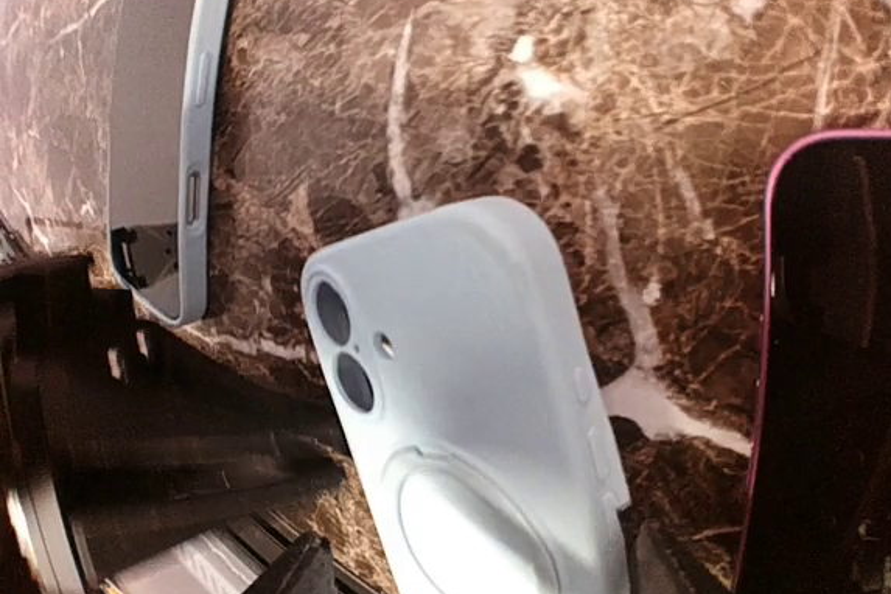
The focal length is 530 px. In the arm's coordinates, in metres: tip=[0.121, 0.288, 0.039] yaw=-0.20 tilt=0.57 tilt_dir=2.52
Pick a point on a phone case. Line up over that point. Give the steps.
Phone case: at (478, 429)
Where the gripper would land: (517, 525)
Offset right in the picture ≈ -0.009 m
Offset up in the picture ≈ 0.021 m
Picture right, in the arm's axes = (cos(yaw), sin(yaw)) = (cos(-0.20), sin(-0.20)) = (0.980, -0.199)
Picture up, in the arm's axes = (-sin(yaw), cos(yaw)) = (0.199, 0.980)
Move = offset right · picture right + offset up · picture up = -0.009 · (0.980, -0.199) + 0.021 · (0.199, 0.980) = (-0.005, 0.022) m
Target = tip + move = (0.121, 0.288) + (-0.005, 0.022) = (0.116, 0.310) m
Length of the move = √((-0.005)² + 0.022²) = 0.023 m
Lined up already (within 0.02 m)? 0.023 ≥ 0.02, so no
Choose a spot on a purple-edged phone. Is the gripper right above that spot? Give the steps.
Purple-edged phone: at (868, 546)
Where the gripper would land: (517, 525)
Offset right in the picture ≈ 0.072 m
Offset up in the picture ≈ 0.005 m, ignoring height (the point only appears below the landing spot because of the viewpoint)
Picture right, in the arm's axes = (cos(yaw), sin(yaw)) = (cos(-0.20), sin(-0.20)) = (0.980, -0.199)
Picture up, in the arm's axes = (-sin(yaw), cos(yaw)) = (0.199, 0.980)
Move = offset right · picture right + offset up · picture up = 0.072 · (0.980, -0.199) + 0.005 · (0.199, 0.980) = (0.072, -0.009) m
Target = tip + move = (0.121, 0.288) + (0.072, -0.009) = (0.193, 0.279) m
Length of the move = √(0.072² + (-0.009)²) = 0.073 m
Lined up (within 0.02 m)? 0.073 ≥ 0.02, so no
